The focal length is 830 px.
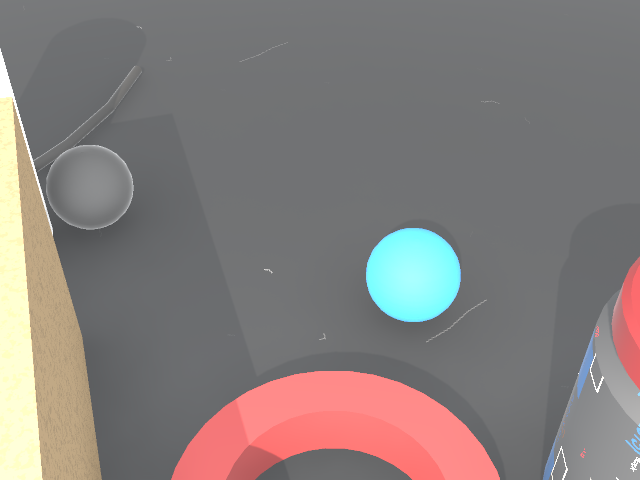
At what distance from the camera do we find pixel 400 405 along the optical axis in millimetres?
297

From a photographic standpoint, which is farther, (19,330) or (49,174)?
(49,174)

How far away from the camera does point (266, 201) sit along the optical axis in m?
0.416

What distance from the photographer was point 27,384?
18.5 centimetres

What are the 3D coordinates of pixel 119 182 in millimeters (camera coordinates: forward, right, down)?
(381, -92, -26)

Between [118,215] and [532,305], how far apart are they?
0.194 m

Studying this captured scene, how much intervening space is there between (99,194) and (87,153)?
20mm

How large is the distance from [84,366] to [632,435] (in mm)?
208

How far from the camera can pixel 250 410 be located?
295mm

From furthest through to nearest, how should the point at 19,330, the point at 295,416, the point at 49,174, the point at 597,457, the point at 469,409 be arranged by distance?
the point at 49,174
the point at 469,409
the point at 295,416
the point at 597,457
the point at 19,330

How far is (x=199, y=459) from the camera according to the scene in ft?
0.921

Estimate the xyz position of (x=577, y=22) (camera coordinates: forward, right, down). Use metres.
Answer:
(0.551, 0.171, -0.145)

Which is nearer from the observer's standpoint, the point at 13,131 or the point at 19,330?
the point at 19,330

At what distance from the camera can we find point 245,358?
0.343 metres

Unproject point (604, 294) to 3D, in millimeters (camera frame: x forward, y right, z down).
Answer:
(371, 127, 24)

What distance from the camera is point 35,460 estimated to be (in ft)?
0.562

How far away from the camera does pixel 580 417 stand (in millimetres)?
249

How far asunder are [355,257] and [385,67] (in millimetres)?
168

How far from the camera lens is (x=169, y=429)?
31.8 cm

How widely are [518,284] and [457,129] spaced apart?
12.0 centimetres

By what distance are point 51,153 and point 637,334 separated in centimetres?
32.0

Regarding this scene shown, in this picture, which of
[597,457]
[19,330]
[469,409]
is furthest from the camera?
[469,409]
